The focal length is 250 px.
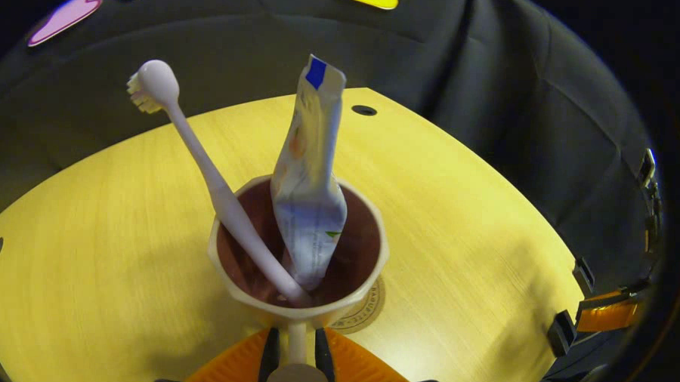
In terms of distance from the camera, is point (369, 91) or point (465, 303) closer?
point (465, 303)

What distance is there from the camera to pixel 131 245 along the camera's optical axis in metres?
0.181

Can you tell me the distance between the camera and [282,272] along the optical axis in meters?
0.108

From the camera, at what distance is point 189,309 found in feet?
0.513

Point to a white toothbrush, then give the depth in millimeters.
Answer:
[231, 212], 91 millimeters

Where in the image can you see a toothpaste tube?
(308, 196)

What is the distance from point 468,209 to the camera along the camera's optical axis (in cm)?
31.6

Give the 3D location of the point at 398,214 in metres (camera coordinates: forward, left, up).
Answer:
(0.283, -0.071, -0.031)

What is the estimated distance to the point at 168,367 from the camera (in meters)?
0.108

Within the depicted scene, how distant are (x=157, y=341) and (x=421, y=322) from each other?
247mm

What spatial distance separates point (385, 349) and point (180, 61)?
0.505 meters

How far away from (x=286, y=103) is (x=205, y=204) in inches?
11.90

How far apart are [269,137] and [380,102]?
29.9 centimetres

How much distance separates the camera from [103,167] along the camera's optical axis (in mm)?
252

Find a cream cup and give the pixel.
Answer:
(351, 271)

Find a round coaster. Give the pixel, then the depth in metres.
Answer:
(368,310), 0.191 metres

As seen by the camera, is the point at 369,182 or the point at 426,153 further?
the point at 426,153

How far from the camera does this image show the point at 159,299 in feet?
0.502

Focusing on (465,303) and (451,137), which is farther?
(451,137)

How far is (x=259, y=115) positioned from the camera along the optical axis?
0.405 m

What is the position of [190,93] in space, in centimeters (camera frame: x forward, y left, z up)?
(33.7, 25.0, 20.9)
